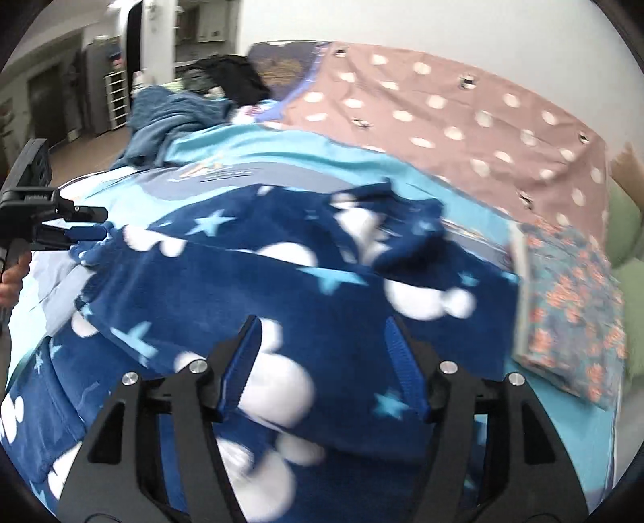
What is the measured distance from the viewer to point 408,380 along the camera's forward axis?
80 millimetres

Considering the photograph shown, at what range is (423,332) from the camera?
169mm

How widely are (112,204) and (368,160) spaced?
2.275 ft

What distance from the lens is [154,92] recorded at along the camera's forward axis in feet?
2.392

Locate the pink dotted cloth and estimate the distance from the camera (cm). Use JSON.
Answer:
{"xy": [463, 113], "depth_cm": 70.9}

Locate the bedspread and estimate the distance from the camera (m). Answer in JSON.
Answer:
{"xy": [282, 149], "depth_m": 0.611}

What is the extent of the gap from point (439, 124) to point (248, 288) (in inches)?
34.38

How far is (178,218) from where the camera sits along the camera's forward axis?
30.9 cm

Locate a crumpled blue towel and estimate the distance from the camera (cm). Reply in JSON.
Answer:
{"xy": [169, 117], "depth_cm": 61.5}

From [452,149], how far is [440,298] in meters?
0.676

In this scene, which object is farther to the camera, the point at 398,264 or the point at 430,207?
the point at 430,207

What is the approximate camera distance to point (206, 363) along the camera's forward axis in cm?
7.2

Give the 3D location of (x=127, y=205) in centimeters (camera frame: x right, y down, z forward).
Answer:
(-49.6, -12.7, 48.0)

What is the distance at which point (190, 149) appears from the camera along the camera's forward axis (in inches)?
25.76

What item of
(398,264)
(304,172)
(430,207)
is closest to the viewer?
(398,264)

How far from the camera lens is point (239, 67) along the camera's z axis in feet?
2.927

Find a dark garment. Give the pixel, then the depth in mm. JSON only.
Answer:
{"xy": [238, 77], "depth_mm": 879}

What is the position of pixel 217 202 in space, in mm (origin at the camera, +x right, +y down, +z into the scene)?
(-149, -74, 325)

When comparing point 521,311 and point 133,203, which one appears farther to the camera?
point 133,203

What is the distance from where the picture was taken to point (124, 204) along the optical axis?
478mm

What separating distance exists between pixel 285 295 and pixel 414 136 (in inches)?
28.70

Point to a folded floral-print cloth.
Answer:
(572,310)
